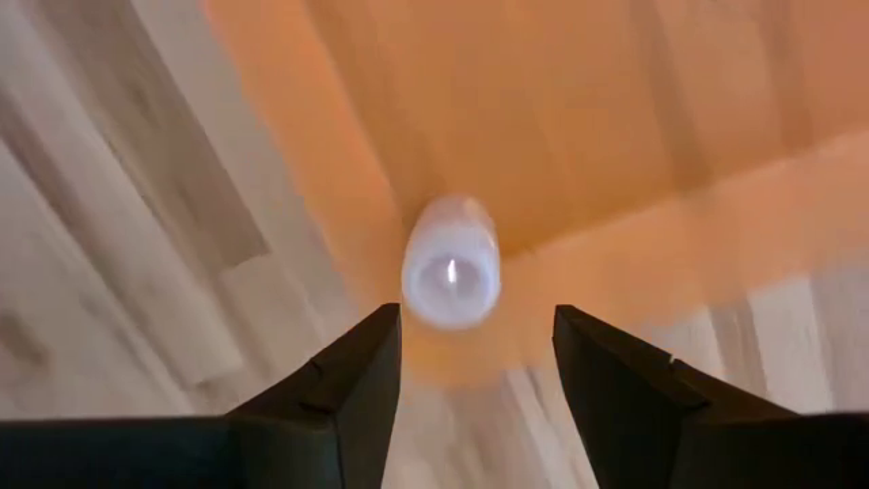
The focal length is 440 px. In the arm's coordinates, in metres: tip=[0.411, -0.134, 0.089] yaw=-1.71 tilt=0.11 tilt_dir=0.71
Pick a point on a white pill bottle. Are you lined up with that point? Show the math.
White pill bottle: pixel (451, 277)
Going straight down, the gripper lands at: (484, 274)
Error right in the picture ≈ -0.010 m
Error up in the picture ≈ 0.000 m
Picture right, in the arm's axes = (cos(yaw), sin(yaw)) = (cos(-1.71), sin(-1.71)) = (-0.139, -0.990)
Picture up, in the arm's axes = (-sin(yaw), cos(yaw)) = (0.990, -0.139)
Move = error right × picture right + error up × picture up = -0.010 × (-0.139, -0.990) + 0.000 × (0.990, -0.139) = (0.001, 0.010) m
Target = tip + move = (0.411, -0.134) + (0.001, 0.010) = (0.412, -0.124) m
Length of the move = √(0.001² + 0.010²) = 0.010 m
Lined up (within 0.02 m)? 0.010 < 0.02, so yes
